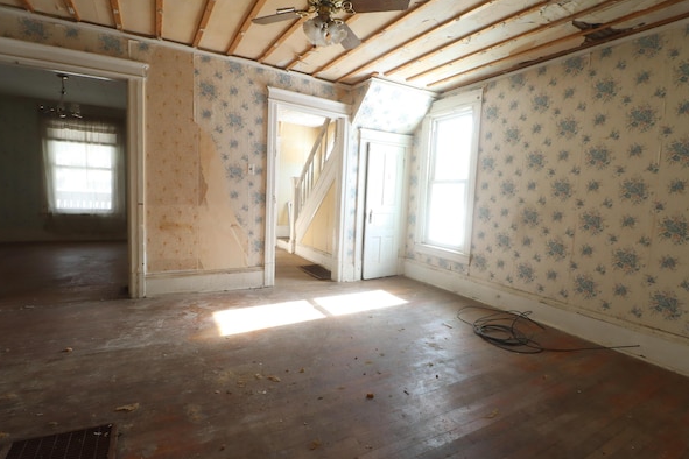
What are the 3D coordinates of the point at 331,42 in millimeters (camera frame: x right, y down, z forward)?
(-97, -1385, 2587)

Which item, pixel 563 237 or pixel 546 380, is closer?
pixel 546 380

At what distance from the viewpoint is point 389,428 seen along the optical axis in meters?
2.02

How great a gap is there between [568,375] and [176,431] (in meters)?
2.80

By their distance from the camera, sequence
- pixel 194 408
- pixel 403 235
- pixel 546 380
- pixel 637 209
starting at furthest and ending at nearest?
pixel 403 235 → pixel 637 209 → pixel 546 380 → pixel 194 408

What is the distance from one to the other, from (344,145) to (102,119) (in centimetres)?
637

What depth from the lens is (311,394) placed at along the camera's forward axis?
232 centimetres

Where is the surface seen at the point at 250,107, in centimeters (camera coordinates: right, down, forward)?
(-120, -155, 443)

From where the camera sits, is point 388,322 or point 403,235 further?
point 403,235

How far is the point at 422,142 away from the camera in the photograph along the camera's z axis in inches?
213

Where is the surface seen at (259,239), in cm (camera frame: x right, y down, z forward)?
(-115, 13, 468)

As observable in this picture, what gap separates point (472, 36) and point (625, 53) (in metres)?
1.37

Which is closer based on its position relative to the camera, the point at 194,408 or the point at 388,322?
the point at 194,408

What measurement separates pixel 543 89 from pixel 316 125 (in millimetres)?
5986

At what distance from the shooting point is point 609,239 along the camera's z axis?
3313 millimetres

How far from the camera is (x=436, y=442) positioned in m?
1.93

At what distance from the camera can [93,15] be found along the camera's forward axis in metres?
3.38

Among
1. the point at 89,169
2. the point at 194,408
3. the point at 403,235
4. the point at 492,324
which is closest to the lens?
the point at 194,408

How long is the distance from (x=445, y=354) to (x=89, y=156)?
8.68 meters

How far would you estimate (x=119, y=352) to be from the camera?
2.77m

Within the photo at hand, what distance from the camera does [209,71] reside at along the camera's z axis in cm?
417

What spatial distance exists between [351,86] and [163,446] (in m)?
4.66

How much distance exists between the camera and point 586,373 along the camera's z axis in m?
2.77
